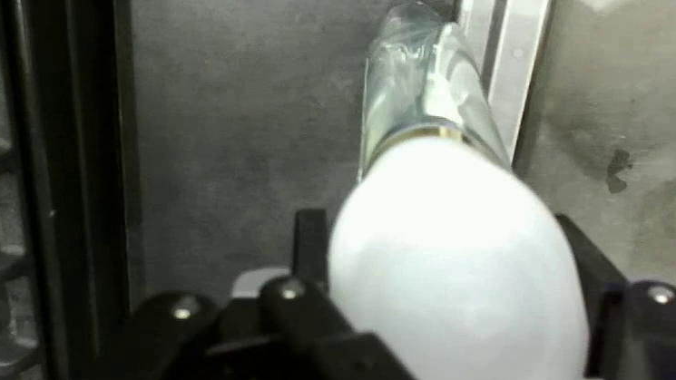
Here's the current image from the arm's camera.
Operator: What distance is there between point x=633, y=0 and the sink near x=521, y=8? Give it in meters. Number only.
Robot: 0.160
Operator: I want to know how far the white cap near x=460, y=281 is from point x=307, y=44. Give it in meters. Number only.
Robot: 0.246
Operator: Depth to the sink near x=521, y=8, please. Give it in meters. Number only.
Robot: 0.331
